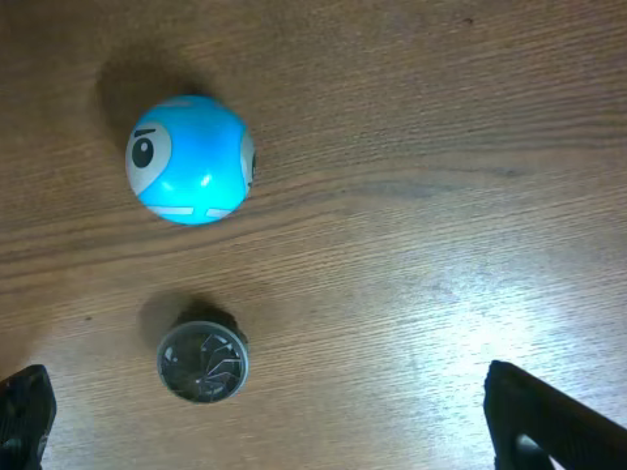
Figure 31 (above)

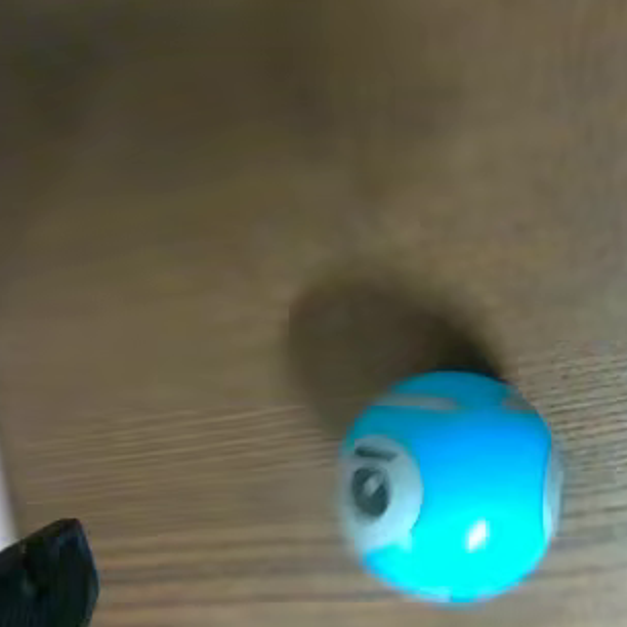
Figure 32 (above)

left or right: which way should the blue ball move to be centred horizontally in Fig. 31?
right
